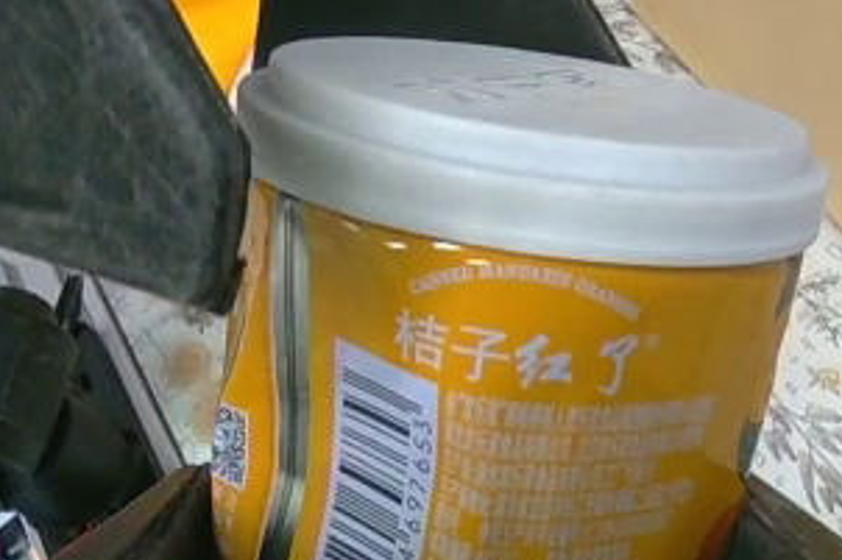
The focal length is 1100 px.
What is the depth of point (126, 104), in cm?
7.6
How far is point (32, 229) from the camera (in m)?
0.081
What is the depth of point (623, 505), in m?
0.108
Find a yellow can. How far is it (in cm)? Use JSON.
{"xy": [519, 280], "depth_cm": 9.6}
